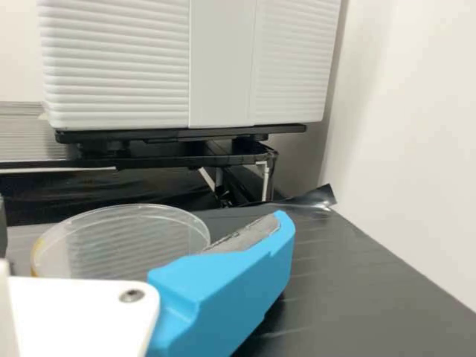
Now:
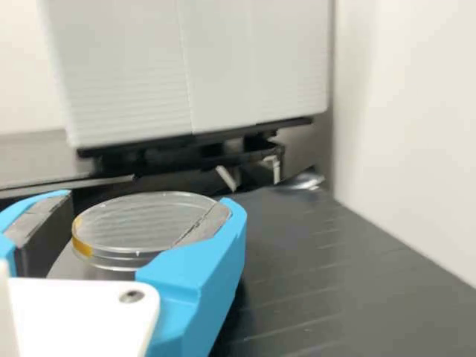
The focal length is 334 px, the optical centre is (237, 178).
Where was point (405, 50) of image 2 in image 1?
[415, 69]
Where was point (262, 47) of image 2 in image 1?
[269, 47]
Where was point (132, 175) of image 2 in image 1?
[112, 168]
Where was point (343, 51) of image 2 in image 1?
[346, 62]
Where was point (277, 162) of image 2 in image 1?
[267, 168]
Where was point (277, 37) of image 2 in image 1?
[285, 38]
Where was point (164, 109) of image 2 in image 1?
[161, 98]
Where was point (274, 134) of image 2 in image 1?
[266, 139]
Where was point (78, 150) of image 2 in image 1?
[58, 131]
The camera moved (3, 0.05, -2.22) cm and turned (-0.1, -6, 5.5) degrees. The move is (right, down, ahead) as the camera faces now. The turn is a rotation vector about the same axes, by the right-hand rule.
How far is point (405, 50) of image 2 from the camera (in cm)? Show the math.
In image 1: (415, 69)
Lens distortion: small
With the camera's turn undone = (415, 69) rotated by (0.1, 6, -5.5) degrees = (450, 42)
Disparity in x = 450 - 405 = 45 px
Pixels from centre = 450 - 237 = 213 px
Depth = (focal length * move right - pixels from centre * move ahead) / disparity = (334 * 3 - 213 * (-2.22)) / 45 = (1002 - (-472.86)) / 45 = 1474.86 / 45 = 32.8 cm
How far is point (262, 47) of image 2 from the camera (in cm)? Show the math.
In image 1: (269, 47)
Lens distortion: small
With the camera's turn undone = (269, 47) rotated by (0.1, 6, -5.5) degrees = (292, 40)
Disparity in x = 292 - 262 = 30 px
Pixels from centre = 292 - 237 = 55 px
Depth = (focal length * move right - pixels from centre * move ahead) / disparity = (334 * 3 - 55 * (-2.22)) / 30 = (1002 - (-122.1)) / 30 = 1124.1 / 30 = 37.5 cm
